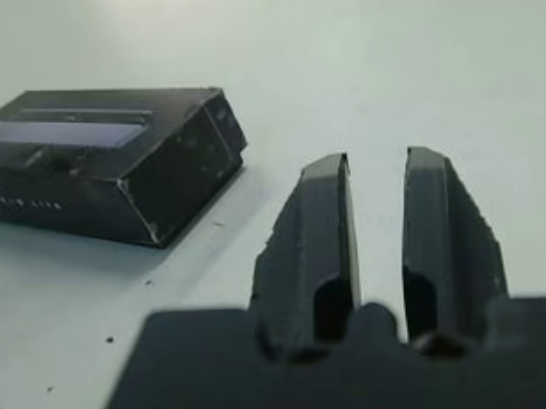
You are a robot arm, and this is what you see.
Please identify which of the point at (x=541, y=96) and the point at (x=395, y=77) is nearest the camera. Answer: point at (x=541, y=96)
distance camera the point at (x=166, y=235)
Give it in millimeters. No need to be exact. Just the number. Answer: 185
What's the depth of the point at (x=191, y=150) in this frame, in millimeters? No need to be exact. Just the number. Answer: 192
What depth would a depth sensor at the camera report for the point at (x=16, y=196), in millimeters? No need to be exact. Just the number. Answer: 214
